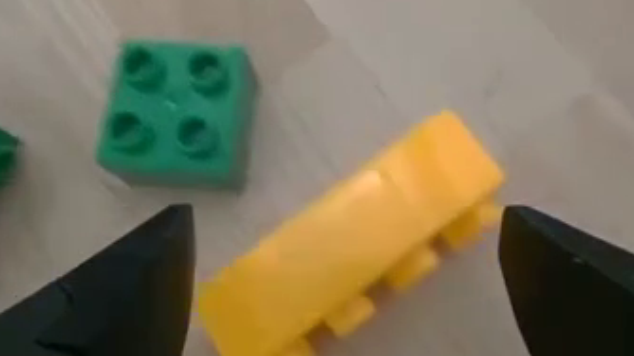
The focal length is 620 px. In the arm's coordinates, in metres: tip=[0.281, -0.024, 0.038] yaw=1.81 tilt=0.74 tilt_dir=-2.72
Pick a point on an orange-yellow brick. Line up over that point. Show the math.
Orange-yellow brick: pixel (345, 264)
Going straight down, the gripper lands at: (356, 245)
Gap right in the picture ~ -0.002 m
Gap up in the picture ~ -0.004 m
Picture right, in the arm's axes = (cos(yaw), sin(yaw)) = (cos(1.81), sin(1.81)) = (-0.237, 0.972)
Picture up, in the arm's axes = (-sin(yaw), cos(yaw)) = (-0.972, -0.237)
Move = gap right * picture right + gap up * picture up = -0.002 * (-0.237, 0.972) + (-0.004) * (-0.972, -0.237) = (0.004, -0.001) m
Target = tip + move = (0.281, -0.024) + (0.004, -0.001) = (0.285, -0.025) m
Distance to move = sqrt(0.004**2 + (-0.001)**2) = 0.004 m
Lined up before moving (within 0.02 m)? 0.004 < 0.02, so yes
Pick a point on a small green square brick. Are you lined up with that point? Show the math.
Small green square brick: pixel (175, 114)
Going straight down, the gripper lands at: (356, 245)
Gap right in the picture ~ -0.041 m
Gap up in the picture ~ 0.032 m
Picture right, in the arm's axes = (cos(yaw), sin(yaw)) = (cos(1.81), sin(1.81)) = (-0.237, 0.972)
Picture up, in the arm's axes = (-sin(yaw), cos(yaw)) = (-0.972, -0.237)
Move = gap right * picture right + gap up * picture up = -0.041 * (-0.237, 0.972) + 0.032 * (-0.972, -0.237) = (-0.021, -0.047) m
Target = tip + move = (0.281, -0.024) + (-0.021, -0.047) = (0.260, -0.071) m
Distance to move = sqrt((-0.021)**2 + (-0.047)**2) = 0.051 m
Lined up (within 0.02 m)? 0.051 >= 0.02, so no
